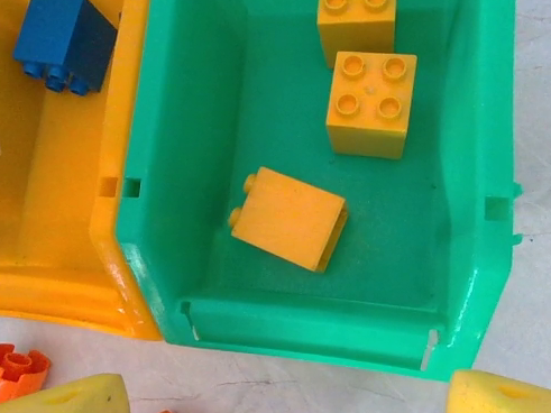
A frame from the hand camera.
Q: Could you estimate how far the green bin seen at <306, 335> is from the camera? Use a full sentence.
A: The green bin seen at <306, 335> sits 16.4 centimeters from the camera.
Q: Need depth of the yellow bin seen at <37, 284> from the camera. Use a full sentence.
A: The depth of the yellow bin seen at <37, 284> is 18.9 centimeters.
Q: Could you work out the distance between the green bin seen at <306, 335> and the blue lego seen at <65, 39>? Use a full sentence.
A: From the green bin seen at <306, 335> to the blue lego seen at <65, 39> it is 18.6 centimeters.
